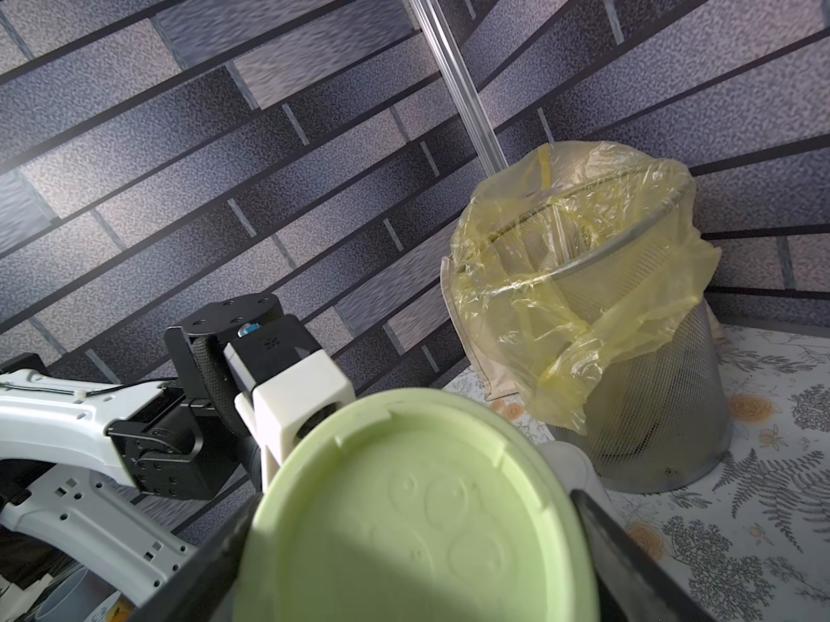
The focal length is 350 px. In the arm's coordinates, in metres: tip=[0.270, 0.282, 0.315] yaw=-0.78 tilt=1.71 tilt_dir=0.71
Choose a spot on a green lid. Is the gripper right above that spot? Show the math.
Green lid: at (416, 519)
Going straight down, the gripper lands at: (415, 512)
Error right in the picture ≈ 0.005 m
Error up in the picture ≈ -0.011 m
Picture right, in the arm's axes = (cos(yaw), sin(yaw)) = (cos(-0.78), sin(-0.78)) = (0.711, -0.703)
Picture up, in the arm's axes = (-sin(yaw), cos(yaw)) = (0.703, 0.711)
Move = error right · picture right + error up · picture up = 0.005 · (0.711, -0.703) + (-0.011) · (0.703, 0.711) = (-0.004, -0.011) m
Goal = tip + move = (0.270, 0.282) + (-0.004, -0.011) = (0.266, 0.271) m
Distance to move = √((-0.004)² + (-0.011)²) = 0.012 m
Lined up (within 0.02 m)? 0.012 < 0.02, so yes
